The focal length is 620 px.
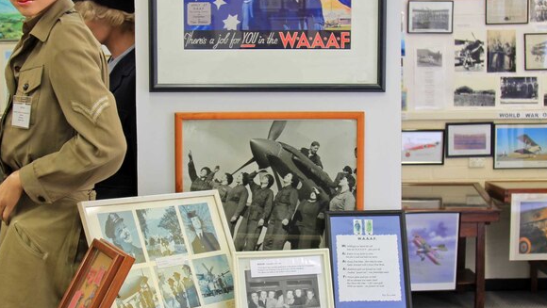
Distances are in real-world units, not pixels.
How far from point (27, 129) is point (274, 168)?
28.7 inches

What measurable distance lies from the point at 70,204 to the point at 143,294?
0.99 feet

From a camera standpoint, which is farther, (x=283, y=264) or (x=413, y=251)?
(x=413, y=251)

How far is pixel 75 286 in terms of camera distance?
1.43m

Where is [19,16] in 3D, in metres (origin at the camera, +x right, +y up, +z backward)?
(-1.95, 1.06, -4.69)

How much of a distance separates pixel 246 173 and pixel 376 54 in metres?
0.53

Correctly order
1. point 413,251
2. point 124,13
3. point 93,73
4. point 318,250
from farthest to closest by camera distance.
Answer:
point 413,251, point 124,13, point 318,250, point 93,73

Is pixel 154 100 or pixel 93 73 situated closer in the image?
pixel 93 73

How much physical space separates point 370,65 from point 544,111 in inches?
138

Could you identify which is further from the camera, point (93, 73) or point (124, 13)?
point (124, 13)

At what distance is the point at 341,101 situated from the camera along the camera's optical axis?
6.21 feet

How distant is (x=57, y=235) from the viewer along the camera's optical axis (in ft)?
5.10

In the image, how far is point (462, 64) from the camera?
4844 millimetres

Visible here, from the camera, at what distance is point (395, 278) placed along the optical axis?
71.6 inches

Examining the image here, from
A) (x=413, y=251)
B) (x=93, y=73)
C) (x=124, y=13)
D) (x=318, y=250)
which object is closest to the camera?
(x=93, y=73)

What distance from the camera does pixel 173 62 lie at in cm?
185

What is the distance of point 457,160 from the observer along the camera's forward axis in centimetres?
489

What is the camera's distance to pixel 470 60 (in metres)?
4.84

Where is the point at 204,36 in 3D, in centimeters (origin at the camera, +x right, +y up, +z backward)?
(-21, 35, -186)

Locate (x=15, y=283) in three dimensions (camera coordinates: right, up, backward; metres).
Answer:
(-0.62, -0.31, -1.49)

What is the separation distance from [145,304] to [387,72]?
3.17 feet

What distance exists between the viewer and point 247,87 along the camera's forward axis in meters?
1.86

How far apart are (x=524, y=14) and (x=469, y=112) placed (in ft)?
2.84
